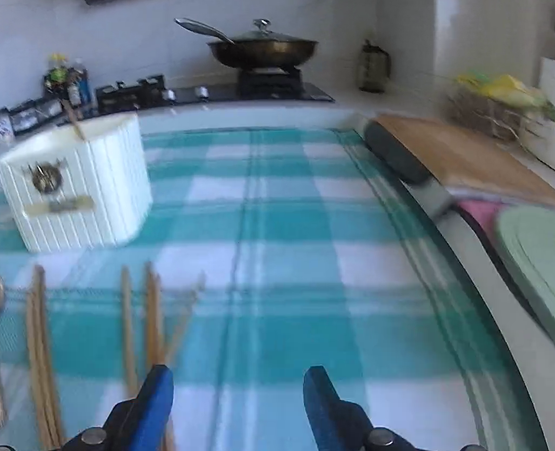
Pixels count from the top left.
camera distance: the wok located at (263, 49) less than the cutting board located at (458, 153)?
No

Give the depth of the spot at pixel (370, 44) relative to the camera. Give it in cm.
103.1 cm.

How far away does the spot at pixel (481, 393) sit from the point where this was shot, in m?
Looks like 0.184 m.

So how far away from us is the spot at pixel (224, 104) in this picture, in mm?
Roughly 744 mm.

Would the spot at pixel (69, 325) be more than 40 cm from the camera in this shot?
No

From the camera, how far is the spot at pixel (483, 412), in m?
That's 0.171 m.

